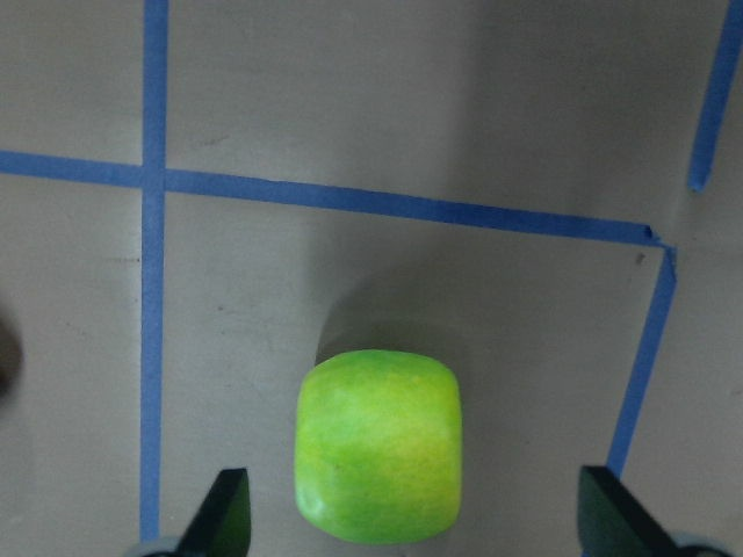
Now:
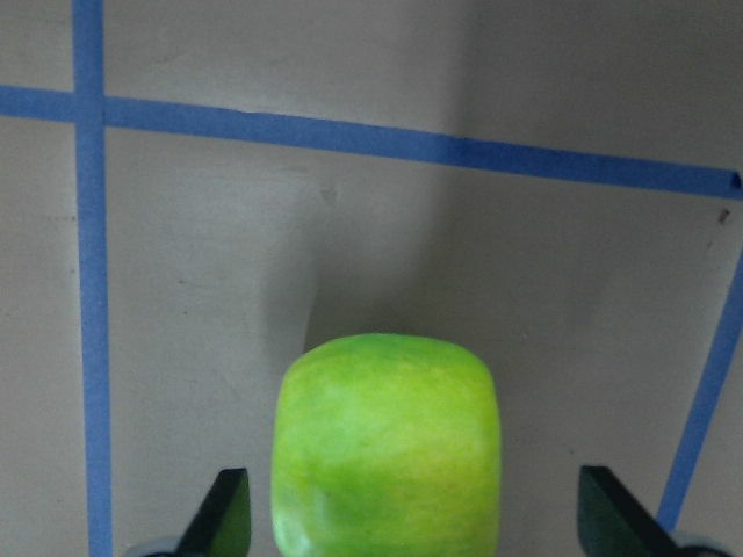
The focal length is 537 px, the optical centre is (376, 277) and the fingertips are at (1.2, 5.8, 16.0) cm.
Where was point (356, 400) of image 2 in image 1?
[356, 400]
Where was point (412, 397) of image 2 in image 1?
[397, 397]
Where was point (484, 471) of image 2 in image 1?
[448, 451]
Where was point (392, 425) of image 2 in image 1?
[383, 417]
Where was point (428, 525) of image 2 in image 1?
[408, 489]
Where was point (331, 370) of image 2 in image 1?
[338, 378]
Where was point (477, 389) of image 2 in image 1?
[444, 391]
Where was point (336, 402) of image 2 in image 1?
[342, 401]
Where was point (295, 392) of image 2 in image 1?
[312, 394]
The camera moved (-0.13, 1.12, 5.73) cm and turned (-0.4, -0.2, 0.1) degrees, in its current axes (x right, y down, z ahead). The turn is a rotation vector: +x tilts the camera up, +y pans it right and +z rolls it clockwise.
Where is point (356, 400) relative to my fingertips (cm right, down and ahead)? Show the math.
Same point in image 1: (356, 400)
Lens distortion: small
Without the rotation = (356, 400) rotated by (0.4, 0.2, -0.1) degrees = (358, 396)
Parallax in y = 396 - 400 = -4 px, too small to triangulate
Estimated depth: about 15.1 cm
Right of the camera = (x - centre x) * depth / focal length = (356 - 376) * 15.1 / 537 = -0.6 cm
Down from the camera = (y - centre y) * depth / focal length = (400 - 277) * 15.1 / 537 = 3.5 cm
Offset = (right, down, depth) - fingertips = (-0.6, 3.5, 15.1) - (1.2, 5.8, 16.0) = (-1.8, -2.3, -0.9) cm
Between the fingers? no
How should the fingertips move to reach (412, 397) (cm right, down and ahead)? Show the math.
Same point in image 1: (397, 397)
Lens distortion: small
Without the rotation = (397, 397) rotated by (0.4, 0.2, -0.1) degrees = (399, 393)
Parallax in x = 399 - 412 = -13 px
Pixels from centre = 399 - 376 = 23 px
Depth = (focal length * move right - pixels from centre * move ahead) / parallax = (537 * (-0.13) - 23 * 5.73) / (-13) = (-69.81 - 131.79) / (-13) = -201.6 / (-13) = 15.5 cm
Right of the camera = (x - centre x) * depth / focal length = (412 - 376) * 15.5 / 537 = 1.0 cm
Down from the camera = (y - centre y) * depth / focal length = (397 - 277) * 15.5 / 537 = 3.5 cm
Offset = (right, down, depth) - fingertips = (1.0, 3.5, 15.5) - (1.2, 5.8, 16.0) = (-0.2, -2.3, -0.5) cm
Between the fingers? no
